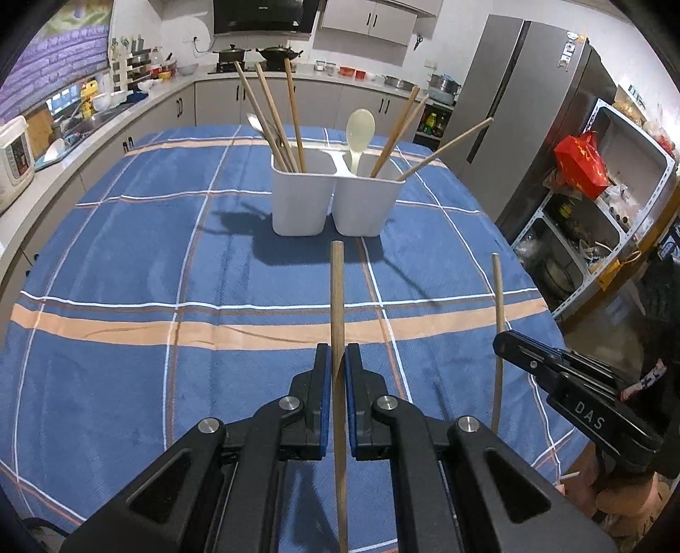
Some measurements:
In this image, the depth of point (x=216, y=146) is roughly 0.44 meters.
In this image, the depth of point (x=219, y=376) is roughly 0.20 meters.
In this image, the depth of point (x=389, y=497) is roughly 0.16 meters.
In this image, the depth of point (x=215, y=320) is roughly 0.23 meters.
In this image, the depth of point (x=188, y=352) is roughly 0.20 meters.
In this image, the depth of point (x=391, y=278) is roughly 0.31 meters.
